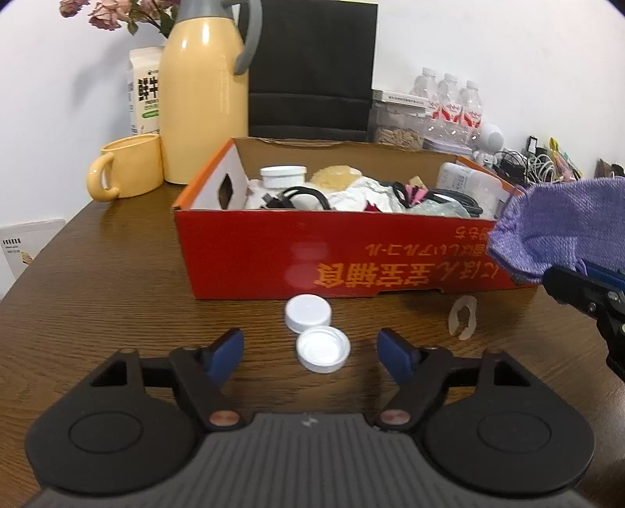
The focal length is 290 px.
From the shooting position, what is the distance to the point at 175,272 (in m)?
0.225

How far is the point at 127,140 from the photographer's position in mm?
375

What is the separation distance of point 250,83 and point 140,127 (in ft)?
0.690

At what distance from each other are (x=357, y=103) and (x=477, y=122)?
0.330 m

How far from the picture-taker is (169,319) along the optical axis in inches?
7.17

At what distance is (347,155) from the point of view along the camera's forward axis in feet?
1.210

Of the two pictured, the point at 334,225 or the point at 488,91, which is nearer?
the point at 334,225

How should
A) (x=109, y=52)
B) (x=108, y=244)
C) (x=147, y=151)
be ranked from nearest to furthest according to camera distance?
(x=108, y=244)
(x=147, y=151)
(x=109, y=52)

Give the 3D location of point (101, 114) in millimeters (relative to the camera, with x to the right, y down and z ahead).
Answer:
(-504, -353, 501)

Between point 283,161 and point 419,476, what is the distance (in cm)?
37.1

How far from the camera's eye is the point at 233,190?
297 mm

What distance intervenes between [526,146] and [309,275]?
34.27 inches

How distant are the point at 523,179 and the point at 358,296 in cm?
71.6

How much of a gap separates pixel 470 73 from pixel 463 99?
88mm

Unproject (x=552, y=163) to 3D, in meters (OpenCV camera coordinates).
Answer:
(0.698, -0.280, 0.591)

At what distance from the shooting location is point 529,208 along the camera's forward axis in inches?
4.96

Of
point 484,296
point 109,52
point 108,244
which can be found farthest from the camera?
point 109,52

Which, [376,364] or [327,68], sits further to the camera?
[327,68]

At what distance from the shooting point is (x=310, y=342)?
16.4 cm

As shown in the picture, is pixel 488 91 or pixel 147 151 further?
pixel 488 91

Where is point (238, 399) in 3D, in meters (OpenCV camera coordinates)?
(-0.038, 0.073, 0.139)

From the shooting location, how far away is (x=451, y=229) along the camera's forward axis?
0.584 ft

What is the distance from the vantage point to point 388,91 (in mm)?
433
